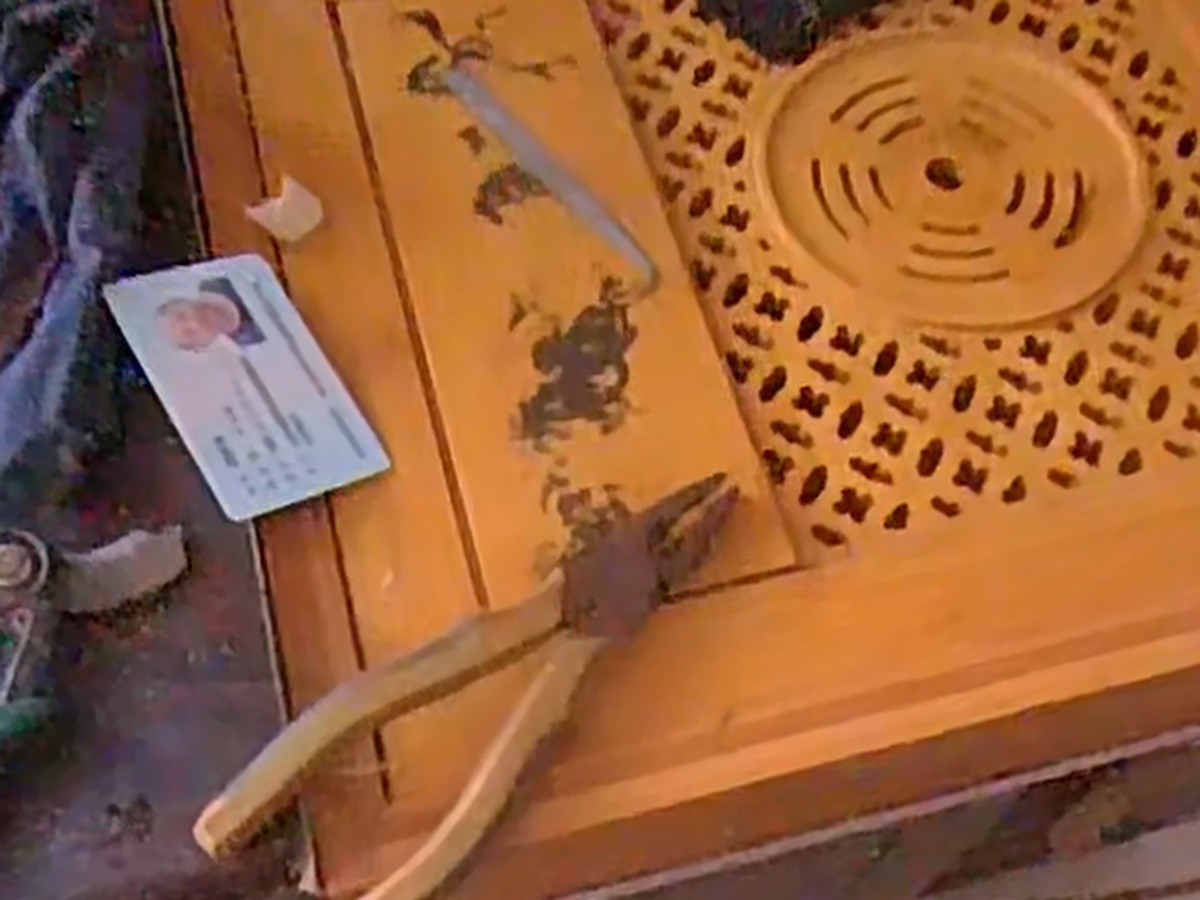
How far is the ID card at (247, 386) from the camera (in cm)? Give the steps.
Endpoints: (177, 266), (310, 500)
Real size ~ 8.1 cm
Apparent size = sqrt((310 - 177)**2 + (500 - 266)**2) = 269 px
Focal length ~ 1370 px
Distance = focal length * real size / apparent size = 1370 * 8.1 / 269 = 41.3 cm
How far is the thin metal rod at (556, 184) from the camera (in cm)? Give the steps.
Endpoints: (445, 69), (656, 279)
Real size ~ 10.2 cm
Apparent size = sqrt((656 - 445)**2 + (279 - 69)**2) = 298 px
Distance = focal length * real size / apparent size = 1370 * 10.2 / 298 = 46.9 cm
